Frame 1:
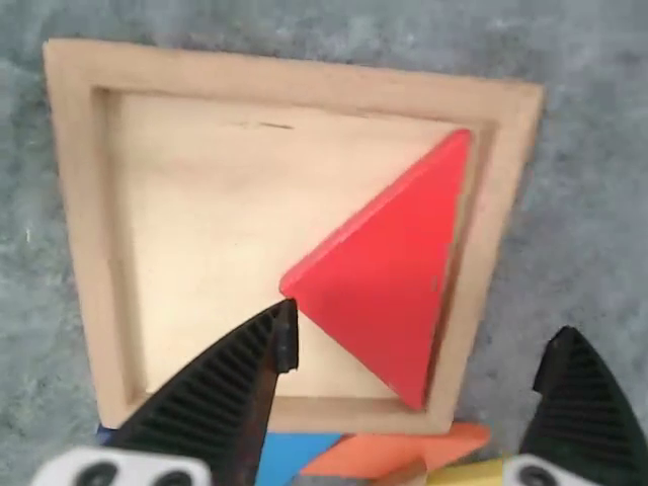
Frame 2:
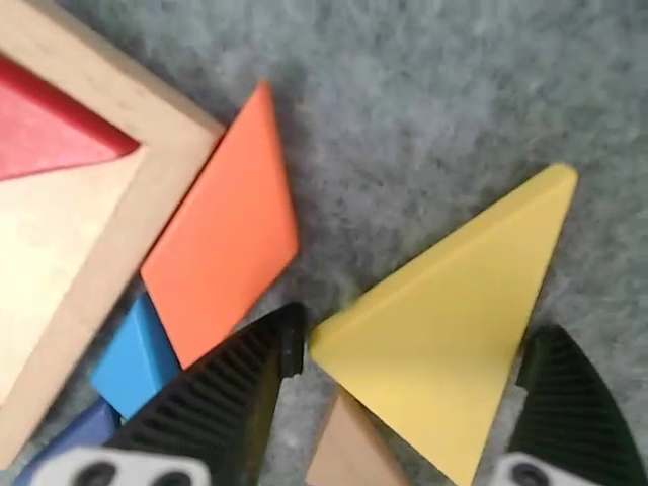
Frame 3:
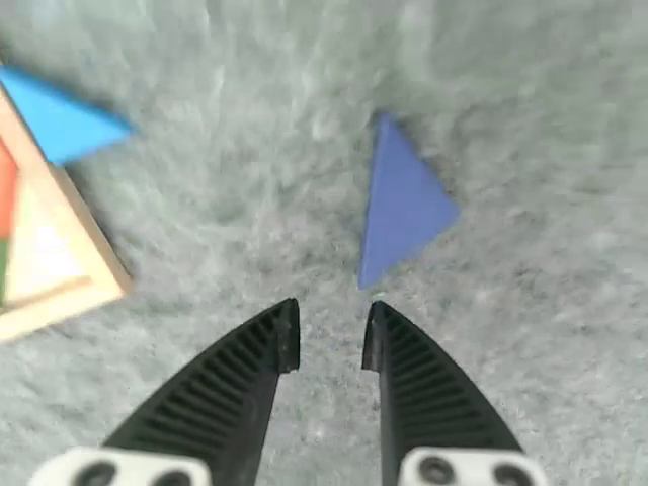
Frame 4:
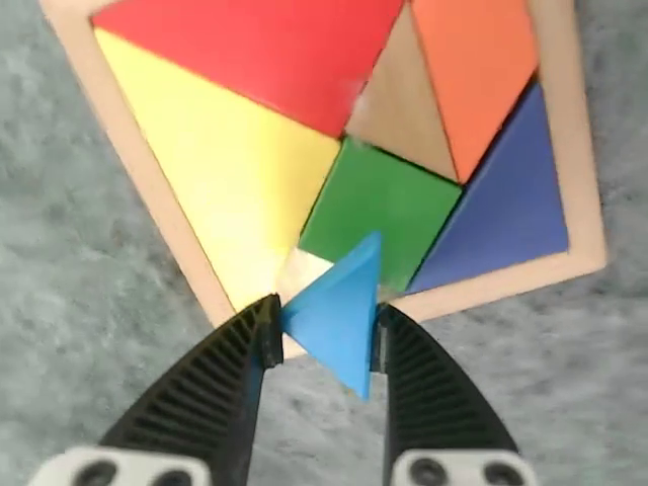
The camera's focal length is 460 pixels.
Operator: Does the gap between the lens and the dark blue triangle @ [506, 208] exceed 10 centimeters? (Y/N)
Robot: Y
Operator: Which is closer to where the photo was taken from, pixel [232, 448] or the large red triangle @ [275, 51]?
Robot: Going with pixel [232, 448].
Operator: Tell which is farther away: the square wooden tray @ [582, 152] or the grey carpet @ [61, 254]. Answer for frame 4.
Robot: The grey carpet is the farther one.
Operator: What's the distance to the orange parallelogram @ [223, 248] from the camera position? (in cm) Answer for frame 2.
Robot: 9.8 centimeters or so.
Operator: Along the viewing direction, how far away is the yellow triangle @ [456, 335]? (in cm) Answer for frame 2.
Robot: The camera is 10.8 centimeters from the yellow triangle @ [456, 335].
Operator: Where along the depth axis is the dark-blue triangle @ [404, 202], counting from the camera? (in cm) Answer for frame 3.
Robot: 17.1 centimeters or so.
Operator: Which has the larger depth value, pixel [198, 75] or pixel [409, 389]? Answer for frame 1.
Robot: That would be pixel [409, 389].
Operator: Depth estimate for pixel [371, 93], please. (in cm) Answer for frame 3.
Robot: The camera is 15.9 centimeters from pixel [371, 93].
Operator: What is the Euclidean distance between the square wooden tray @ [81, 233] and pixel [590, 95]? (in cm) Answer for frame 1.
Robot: approx 14.8 centimeters
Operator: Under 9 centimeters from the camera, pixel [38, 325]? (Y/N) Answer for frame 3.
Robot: N
